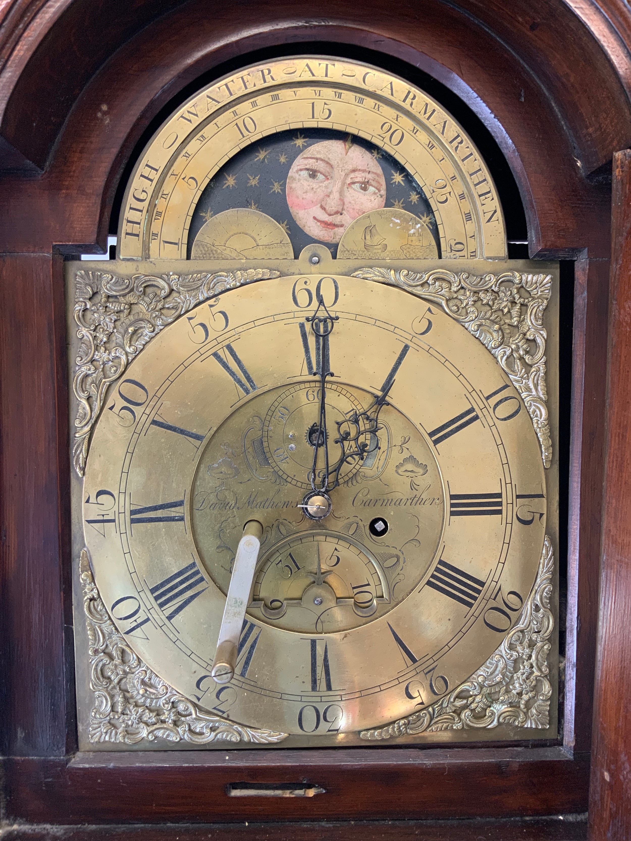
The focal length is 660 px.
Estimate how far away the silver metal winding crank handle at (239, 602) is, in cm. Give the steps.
Opposite edges: (253, 520), (220, 682)
Real span ≈ 9.6 cm
Span in pixels = √((253 − 220)² + (682 − 520)²) = 165 px
Depth = focal length × real span ÷ span in pixels = 660 × 9.6 ÷ 165 = 38.4 cm
